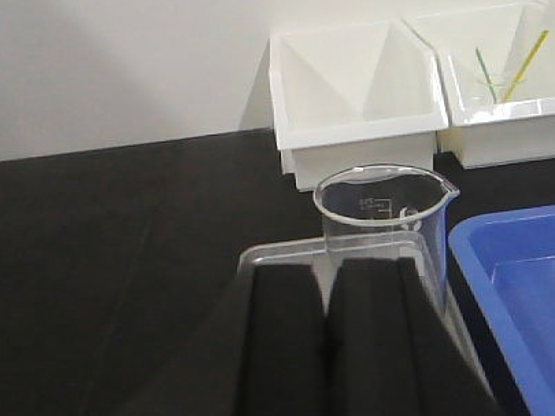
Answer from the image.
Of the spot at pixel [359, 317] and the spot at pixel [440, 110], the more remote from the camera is the spot at pixel [440, 110].
